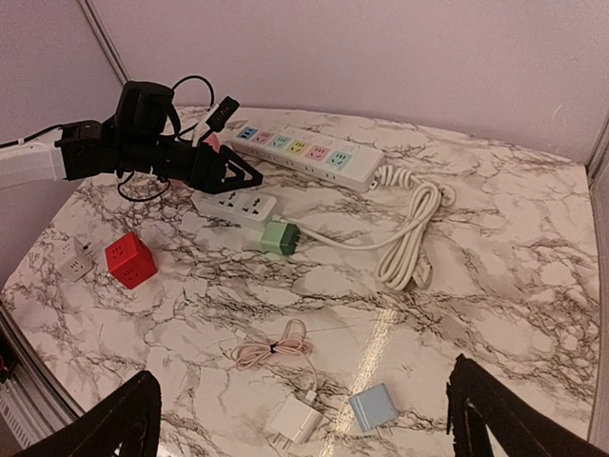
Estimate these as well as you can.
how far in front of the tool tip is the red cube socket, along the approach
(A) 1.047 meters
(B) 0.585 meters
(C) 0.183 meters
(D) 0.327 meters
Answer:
D
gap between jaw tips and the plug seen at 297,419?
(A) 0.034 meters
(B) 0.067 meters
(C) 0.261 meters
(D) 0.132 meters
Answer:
C
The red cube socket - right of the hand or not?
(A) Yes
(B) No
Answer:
B
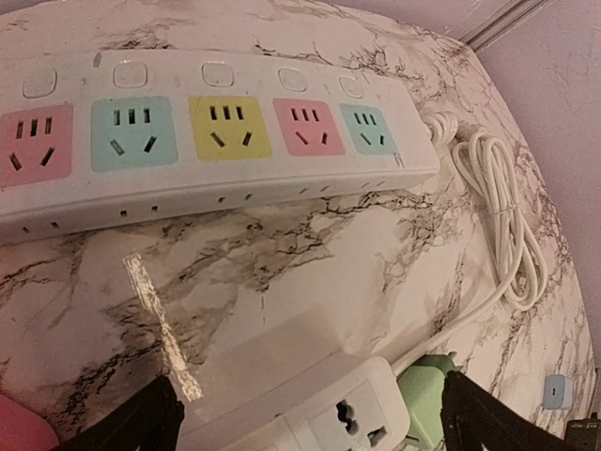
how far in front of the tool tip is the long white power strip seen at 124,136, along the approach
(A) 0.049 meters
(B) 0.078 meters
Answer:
A
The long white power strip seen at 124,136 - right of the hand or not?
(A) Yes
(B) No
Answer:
B
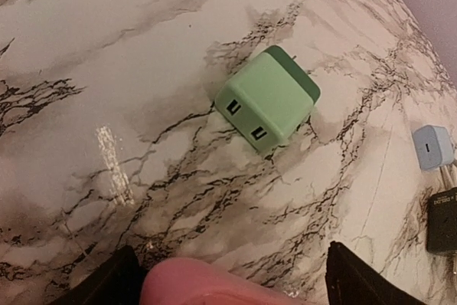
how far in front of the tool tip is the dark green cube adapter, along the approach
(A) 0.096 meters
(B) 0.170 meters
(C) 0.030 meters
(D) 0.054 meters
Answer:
D
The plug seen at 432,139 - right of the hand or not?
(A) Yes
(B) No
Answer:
A
